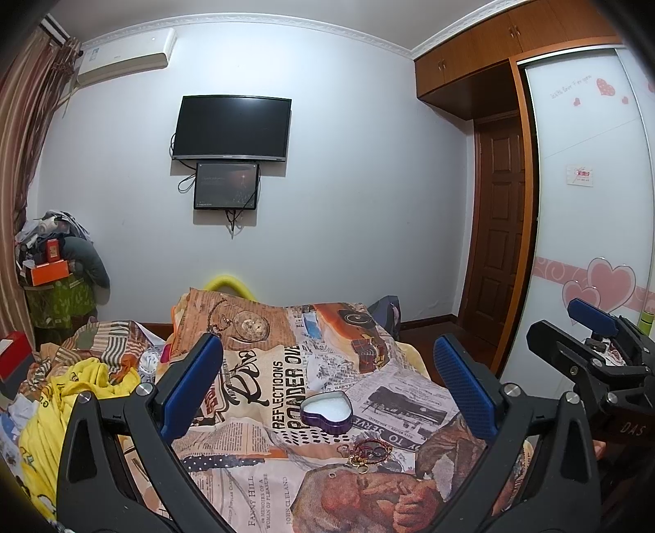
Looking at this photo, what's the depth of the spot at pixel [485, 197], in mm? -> 1882mm
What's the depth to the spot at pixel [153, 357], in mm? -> 632mm
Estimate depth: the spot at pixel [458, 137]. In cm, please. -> 194.0cm
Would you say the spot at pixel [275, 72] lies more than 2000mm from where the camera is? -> no
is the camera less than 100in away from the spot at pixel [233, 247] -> yes
